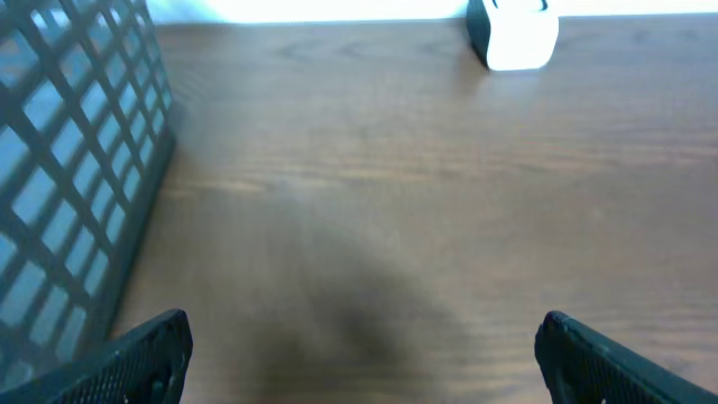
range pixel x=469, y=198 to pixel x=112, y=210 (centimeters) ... 27.7
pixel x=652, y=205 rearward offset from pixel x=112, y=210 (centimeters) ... 8.7
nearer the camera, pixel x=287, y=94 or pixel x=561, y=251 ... pixel x=561, y=251
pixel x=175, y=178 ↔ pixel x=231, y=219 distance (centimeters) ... 7.8
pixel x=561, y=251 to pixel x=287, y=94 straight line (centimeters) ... 32.9
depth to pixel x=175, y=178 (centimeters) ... 33.6
